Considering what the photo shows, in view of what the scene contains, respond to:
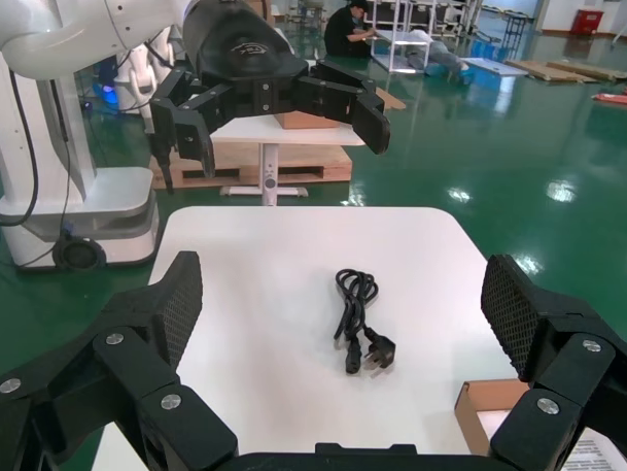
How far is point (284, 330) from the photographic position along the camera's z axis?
0.627 m

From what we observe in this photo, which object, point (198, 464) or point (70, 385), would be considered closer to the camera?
point (198, 464)

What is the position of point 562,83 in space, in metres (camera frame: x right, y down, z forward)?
(2.386, -1.450, 4.259)

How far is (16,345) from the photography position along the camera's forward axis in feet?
4.674

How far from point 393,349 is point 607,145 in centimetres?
317.6

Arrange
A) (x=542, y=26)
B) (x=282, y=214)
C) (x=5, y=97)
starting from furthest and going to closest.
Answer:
(x=542, y=26), (x=5, y=97), (x=282, y=214)

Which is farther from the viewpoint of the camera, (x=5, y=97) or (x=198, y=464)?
(x=5, y=97)

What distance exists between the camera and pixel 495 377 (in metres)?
0.555

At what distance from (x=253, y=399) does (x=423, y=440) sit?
19.9 centimetres

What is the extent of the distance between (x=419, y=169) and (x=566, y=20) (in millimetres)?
4539

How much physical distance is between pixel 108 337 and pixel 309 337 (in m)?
0.529

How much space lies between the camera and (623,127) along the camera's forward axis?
327.8cm

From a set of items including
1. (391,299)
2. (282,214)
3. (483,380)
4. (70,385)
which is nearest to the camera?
(70,385)

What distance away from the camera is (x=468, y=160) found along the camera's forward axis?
2.803 m

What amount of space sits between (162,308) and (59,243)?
68.92 inches

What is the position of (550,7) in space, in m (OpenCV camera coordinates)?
(2.971, -2.856, 5.582)

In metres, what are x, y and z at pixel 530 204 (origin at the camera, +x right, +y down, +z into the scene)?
(1.144, -0.162, 2.347)

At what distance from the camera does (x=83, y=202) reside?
1.684 meters

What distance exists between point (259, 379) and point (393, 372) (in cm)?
16.8

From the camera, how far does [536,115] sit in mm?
3475

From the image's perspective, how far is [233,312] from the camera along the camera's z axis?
0.657 metres

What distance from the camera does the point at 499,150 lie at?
292.5 centimetres

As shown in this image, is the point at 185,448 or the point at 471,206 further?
the point at 471,206
